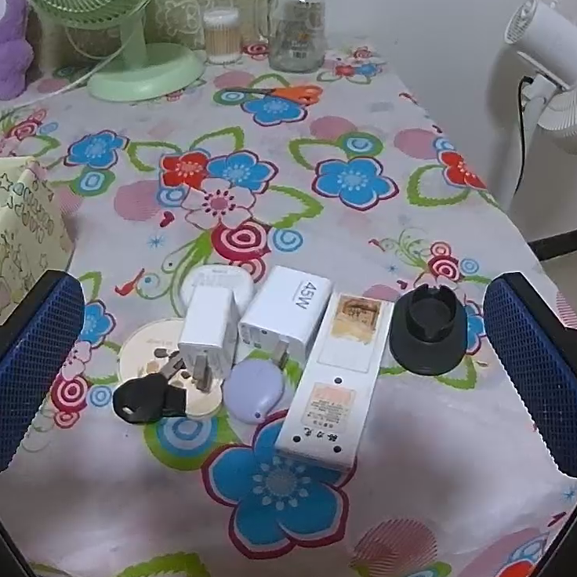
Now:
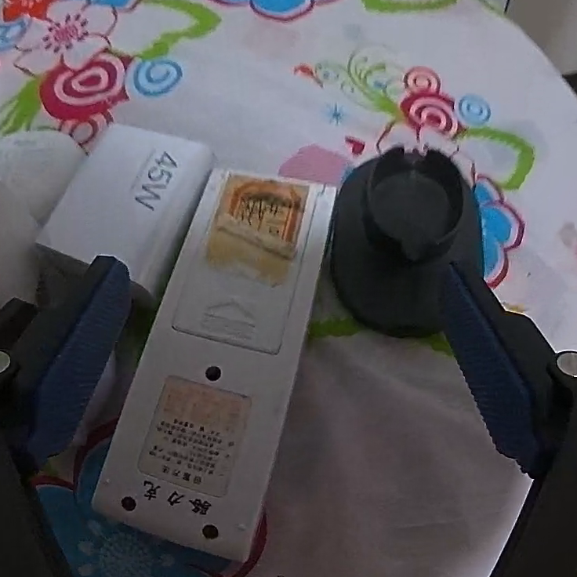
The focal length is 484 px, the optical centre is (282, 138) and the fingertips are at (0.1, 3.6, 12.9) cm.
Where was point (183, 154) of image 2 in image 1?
[319, 283]
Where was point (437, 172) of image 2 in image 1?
[445, 298]
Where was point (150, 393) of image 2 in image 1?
[307, 390]
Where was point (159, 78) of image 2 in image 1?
[289, 241]
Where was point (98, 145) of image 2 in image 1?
[269, 275]
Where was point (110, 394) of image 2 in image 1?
[276, 399]
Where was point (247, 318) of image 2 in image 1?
[353, 358]
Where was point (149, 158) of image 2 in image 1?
[301, 284]
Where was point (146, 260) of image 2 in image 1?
[303, 332]
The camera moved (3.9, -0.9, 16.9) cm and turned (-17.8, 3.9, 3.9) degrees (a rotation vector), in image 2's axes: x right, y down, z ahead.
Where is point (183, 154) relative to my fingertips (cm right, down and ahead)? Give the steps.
Same point in image 1: (319, 283)
Lens distortion: small
Corrected for the turn = (319, 283) rotated by (17.8, -3.9, -3.9) degrees = (289, 127)
Parallax in x = 289 - 183 = 106 px
Pixels from centre = 289 - 282 = 7 px
Depth = (focal length × move right - pixels from centre × move ahead) / parallax = (484 × 3.9 - 7 × 16.9) / 106 = (1887.6 - 118.3) / 106 = 1769.3 / 106 = 16.7 cm
Right of the camera = (x - centre x) × depth / focal length = (183 - 282) × 16.7 / 484 = -3.4 cm
Down from the camera = (y - centre y) × depth / focal length = (154 - 138) × 16.7 / 484 = 0.6 cm
Offset = (right, down, depth) - fingertips = (-3.4, 0.6, 16.7) - (0.1, 3.6, 12.9) = (-3.5, -3.0, 3.8) cm
Between the fingers? no
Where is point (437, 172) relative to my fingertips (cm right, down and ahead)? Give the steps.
Same point in image 1: (445, 298)
Lens distortion: too large to triangulate
Depth by eye ≈ 17.0 cm
Right of the camera ≈ 5.7 cm
Down from the camera ≈ 1.2 cm
Offset = (right, down, depth) - fingertips = (5.7, 1.2, 17.0) - (0.1, 3.6, 12.9) = (5.6, -2.4, 4.1) cm
Between the fingers? no
